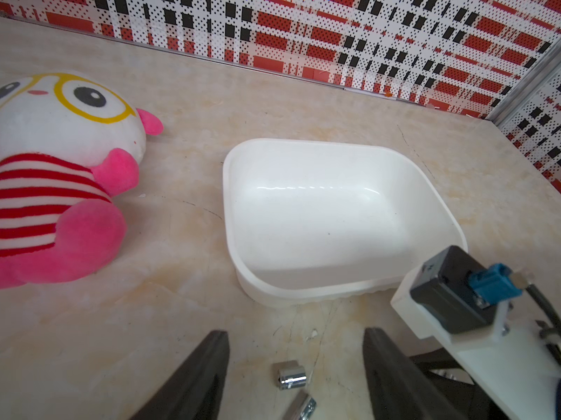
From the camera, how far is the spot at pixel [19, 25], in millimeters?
393
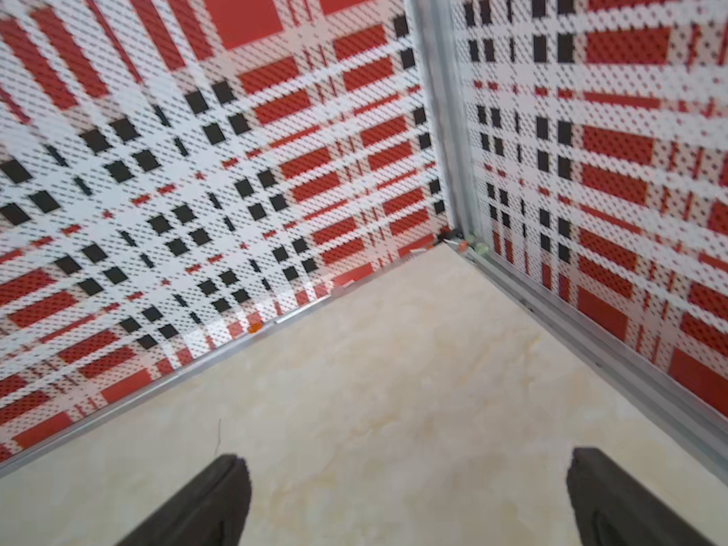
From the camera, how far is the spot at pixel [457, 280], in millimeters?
469
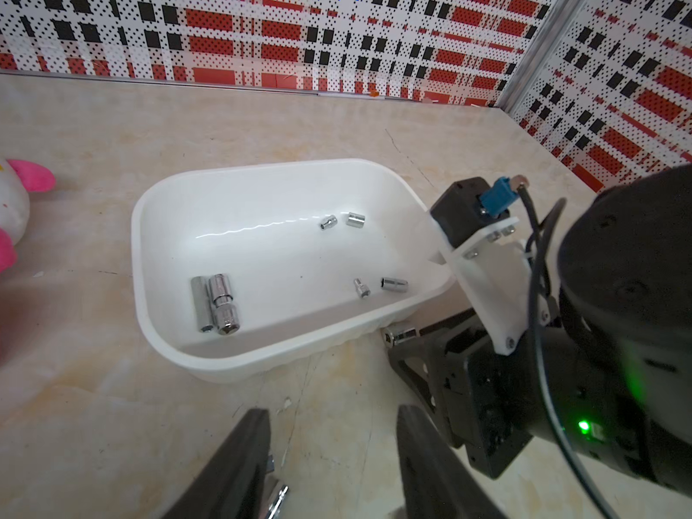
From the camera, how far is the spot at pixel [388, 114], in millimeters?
552
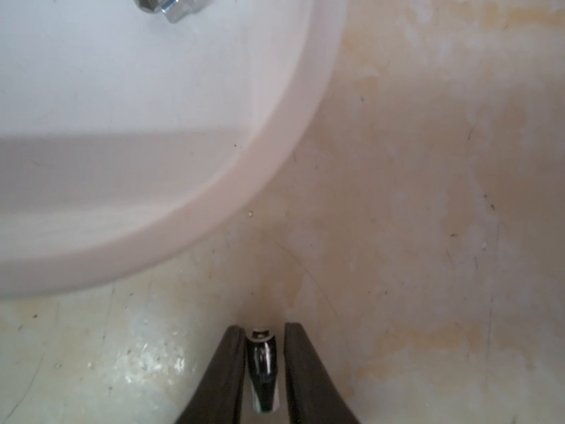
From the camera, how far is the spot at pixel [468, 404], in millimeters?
115
